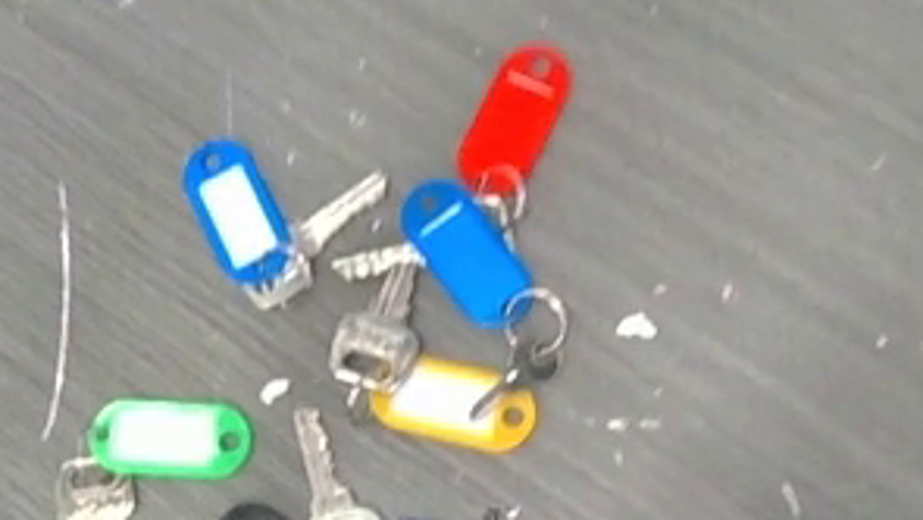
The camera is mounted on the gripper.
For horizontal centring in the image, the green-tagged key at 145,436 has to move to the right.
If the red-tagged key at 514,123 were picked up and set down at the green-tagged key at 145,436, it would have traveled across the image to the left.
If the green-tagged key at 145,436 were picked up and set down at the blue-tagged key at 445,223, it would have traveled across the image to the right.
The blue-tagged key at 445,223 is the target; the vertical direction the red-tagged key at 514,123 needs to travel in the image is down.
The answer for where the blue-tagged key at 445,223 is vertically in the image relative to the green-tagged key at 145,436 is up.
